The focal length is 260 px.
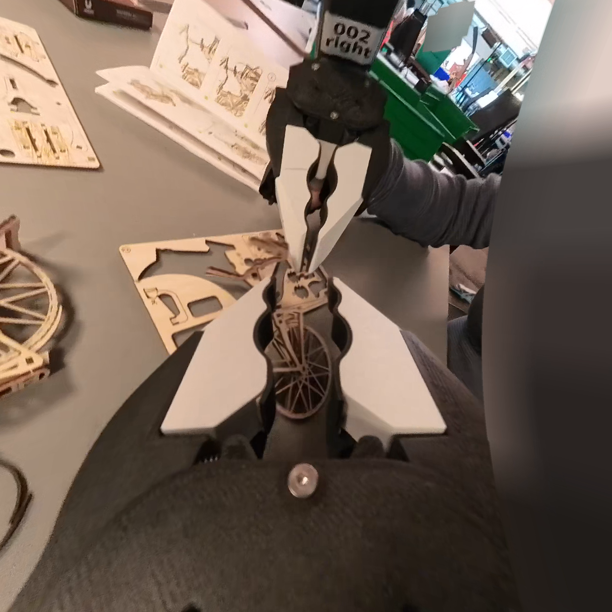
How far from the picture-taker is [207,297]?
0.186 meters

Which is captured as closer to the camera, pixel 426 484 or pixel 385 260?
pixel 426 484

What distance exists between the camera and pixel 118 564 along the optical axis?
0.040 meters

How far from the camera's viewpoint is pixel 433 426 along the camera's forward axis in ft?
0.210

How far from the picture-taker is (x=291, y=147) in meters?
0.174

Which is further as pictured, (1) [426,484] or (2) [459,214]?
(2) [459,214]

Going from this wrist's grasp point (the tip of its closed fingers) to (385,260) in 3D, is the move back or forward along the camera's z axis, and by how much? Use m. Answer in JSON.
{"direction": "forward", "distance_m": 0.198}

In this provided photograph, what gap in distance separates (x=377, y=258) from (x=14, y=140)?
1.109 feet

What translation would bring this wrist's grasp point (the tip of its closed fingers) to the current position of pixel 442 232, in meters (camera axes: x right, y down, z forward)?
(0.208, -0.097, 0.240)

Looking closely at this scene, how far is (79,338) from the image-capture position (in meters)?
0.138

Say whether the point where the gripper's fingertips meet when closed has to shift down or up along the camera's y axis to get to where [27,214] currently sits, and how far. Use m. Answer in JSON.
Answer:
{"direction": "up", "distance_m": 0.039}

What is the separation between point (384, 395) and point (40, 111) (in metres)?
0.298

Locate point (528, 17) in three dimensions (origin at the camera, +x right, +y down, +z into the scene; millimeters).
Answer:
(3665, -4770, 4239)

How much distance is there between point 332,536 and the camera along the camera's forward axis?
4.3 cm

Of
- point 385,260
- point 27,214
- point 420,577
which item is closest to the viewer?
point 420,577

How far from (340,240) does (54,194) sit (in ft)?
0.837

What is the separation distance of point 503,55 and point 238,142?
672.0 centimetres

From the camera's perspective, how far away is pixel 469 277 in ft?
8.125

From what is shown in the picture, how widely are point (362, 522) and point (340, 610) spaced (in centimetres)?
1.1

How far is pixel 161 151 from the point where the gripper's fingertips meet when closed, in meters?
0.201

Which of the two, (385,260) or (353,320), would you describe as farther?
(385,260)

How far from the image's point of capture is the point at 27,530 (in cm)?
10.0

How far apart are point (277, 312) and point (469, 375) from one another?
9.92 inches

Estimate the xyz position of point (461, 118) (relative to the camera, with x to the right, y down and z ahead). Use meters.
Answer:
(0.647, -0.783, 1.071)

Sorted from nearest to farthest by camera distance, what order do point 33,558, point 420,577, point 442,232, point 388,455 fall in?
point 420,577 → point 388,455 → point 33,558 → point 442,232

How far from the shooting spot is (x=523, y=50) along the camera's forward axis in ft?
14.402

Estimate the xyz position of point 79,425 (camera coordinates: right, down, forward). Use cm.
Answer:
(-10.8, 5.7, 12.2)
